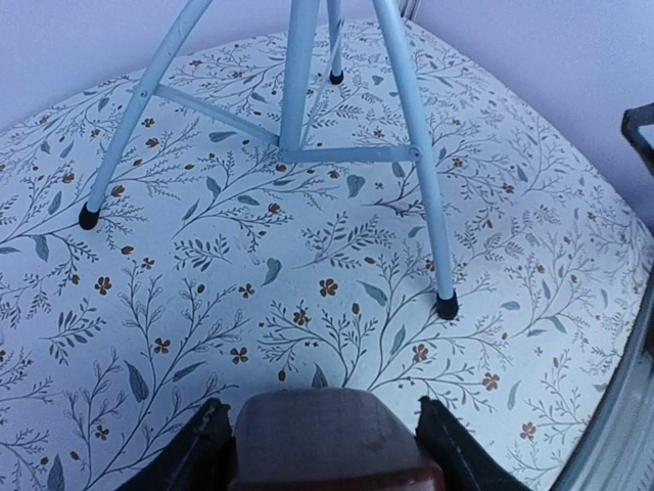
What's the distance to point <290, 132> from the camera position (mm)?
289 mm
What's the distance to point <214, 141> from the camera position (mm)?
366 mm
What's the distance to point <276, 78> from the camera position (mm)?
449 mm
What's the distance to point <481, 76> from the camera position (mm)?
567 mm
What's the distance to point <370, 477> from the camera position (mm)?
60 mm
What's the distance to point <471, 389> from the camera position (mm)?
262 mm
